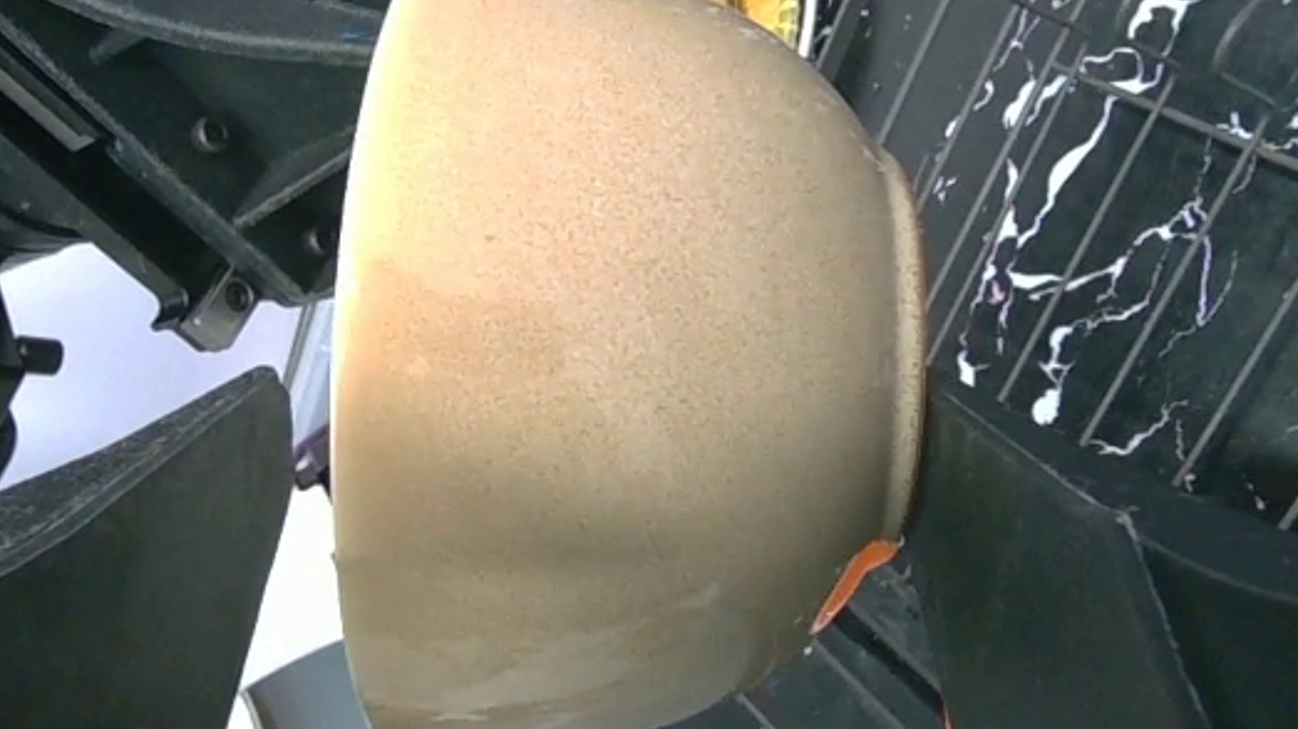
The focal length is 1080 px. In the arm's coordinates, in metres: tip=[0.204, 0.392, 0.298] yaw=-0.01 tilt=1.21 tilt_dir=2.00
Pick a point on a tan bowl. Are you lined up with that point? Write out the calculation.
Tan bowl: at (629, 306)
Where the gripper would land if lowered vertically: (1240, 384)
Gap right in the image: about 0.035 m, after correcting for the viewing angle (in raw pixels, the point is left of the landing spot)
Gap up in the image: about 0.007 m
Image right, in the arm's axes = (cos(yaw), sin(yaw)) = (cos(-0.01), sin(-0.01)) = (1.000, -0.010)
Image up, in the arm's axes = (-sin(yaw), cos(yaw)) = (0.010, 1.000)
Move = gap right * image right + gap up * image up = 0.035 * (1.000, -0.010) + 0.007 * (0.010, 1.000) = (0.035, 0.007) m
Target = tip + move = (0.204, 0.392) + (0.035, 0.007) = (0.239, 0.399) m
Length of the move = sqrt(0.035^2 + 0.007^2) = 0.036 m
Lined up (within 0.02 m)? 0.036 >= 0.02, so no
